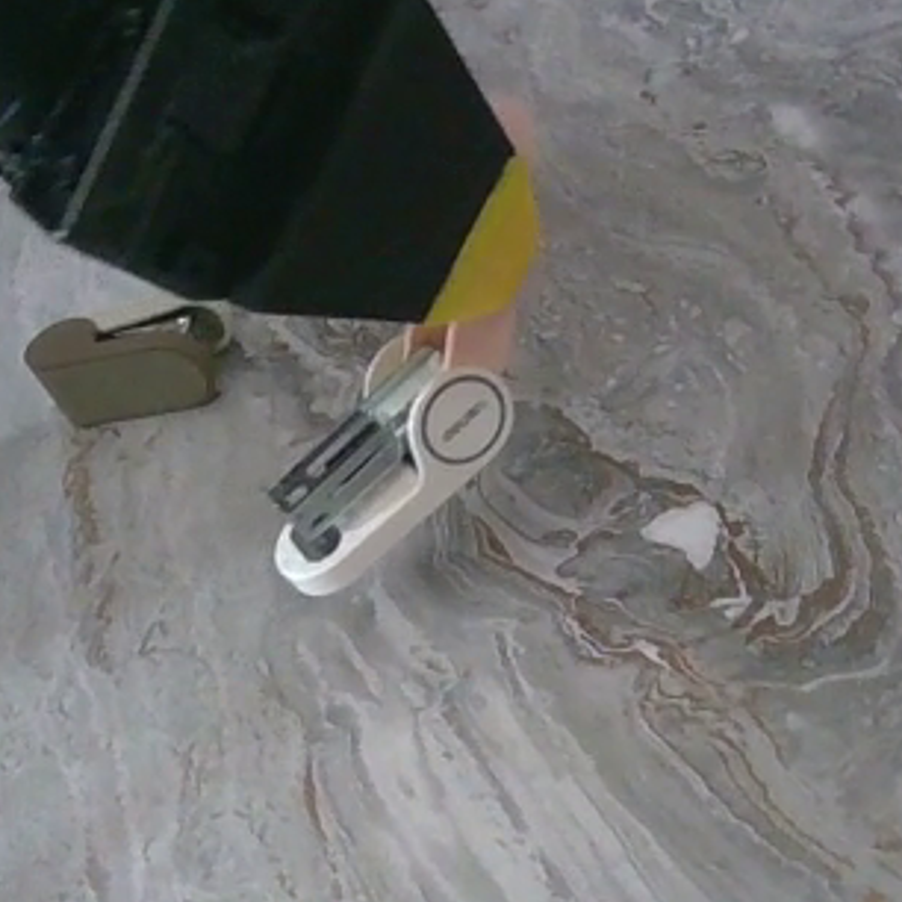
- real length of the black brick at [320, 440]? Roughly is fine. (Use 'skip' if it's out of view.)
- skip
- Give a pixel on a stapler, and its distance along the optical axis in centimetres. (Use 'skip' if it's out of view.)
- [387, 479], 26 cm
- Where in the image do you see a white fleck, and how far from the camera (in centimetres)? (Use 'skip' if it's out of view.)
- [682, 529], 29 cm
